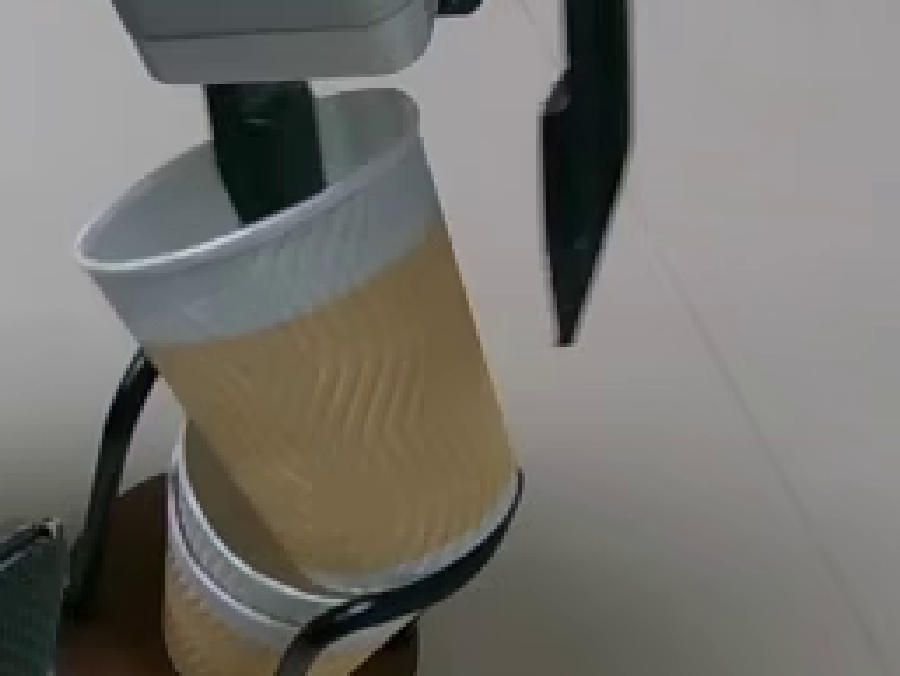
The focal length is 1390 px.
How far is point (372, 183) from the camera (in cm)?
24.8
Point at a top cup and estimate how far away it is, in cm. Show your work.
Position in the image: (309, 330)
Edge pixels: (183, 407), (468, 301)
Span in pixels = sqrt((468 - 183)^2 + (407 - 301)^2) = 304 px
Real span ≈ 6.0 cm
Distance = focal length * real span / span in pixels = 1390 * 6.0 / 304 = 27.4 cm
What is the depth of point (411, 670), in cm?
39.9
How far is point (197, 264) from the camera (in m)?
0.246
